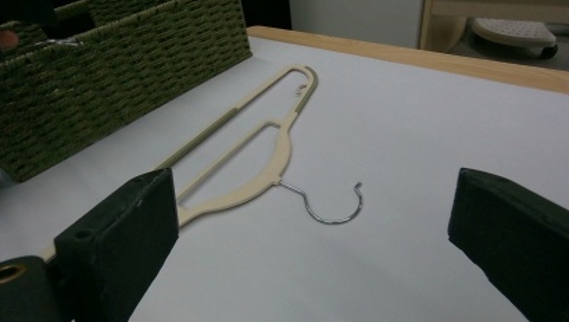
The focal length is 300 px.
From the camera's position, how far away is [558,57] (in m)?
1.424

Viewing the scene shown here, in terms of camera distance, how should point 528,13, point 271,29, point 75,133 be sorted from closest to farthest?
point 75,133, point 271,29, point 528,13

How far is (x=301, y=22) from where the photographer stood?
5.683 ft

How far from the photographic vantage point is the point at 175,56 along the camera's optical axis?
423 millimetres

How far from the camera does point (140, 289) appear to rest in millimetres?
71

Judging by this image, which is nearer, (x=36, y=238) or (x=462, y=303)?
(x=462, y=303)

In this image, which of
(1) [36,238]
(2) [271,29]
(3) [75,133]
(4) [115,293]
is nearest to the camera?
(4) [115,293]

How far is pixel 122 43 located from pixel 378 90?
32.1 centimetres

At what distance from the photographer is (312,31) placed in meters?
1.712

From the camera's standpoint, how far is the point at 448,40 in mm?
1589

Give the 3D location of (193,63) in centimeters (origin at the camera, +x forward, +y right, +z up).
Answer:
(44.7, -13.5, 14.5)

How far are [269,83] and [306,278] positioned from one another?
288 mm

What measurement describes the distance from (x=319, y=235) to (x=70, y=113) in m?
0.329

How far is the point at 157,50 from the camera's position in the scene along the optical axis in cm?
40.3

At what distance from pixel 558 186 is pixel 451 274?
0.120 m

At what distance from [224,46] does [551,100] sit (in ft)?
1.381

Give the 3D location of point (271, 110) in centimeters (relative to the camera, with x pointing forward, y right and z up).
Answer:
(37.8, -1.6, 6.3)

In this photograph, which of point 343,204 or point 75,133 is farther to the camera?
point 75,133

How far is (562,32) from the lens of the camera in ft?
5.117

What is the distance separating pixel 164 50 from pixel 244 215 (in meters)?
0.280

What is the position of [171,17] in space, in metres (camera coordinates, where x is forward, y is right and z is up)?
(0.400, -0.151, 0.192)

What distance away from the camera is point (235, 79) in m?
0.461
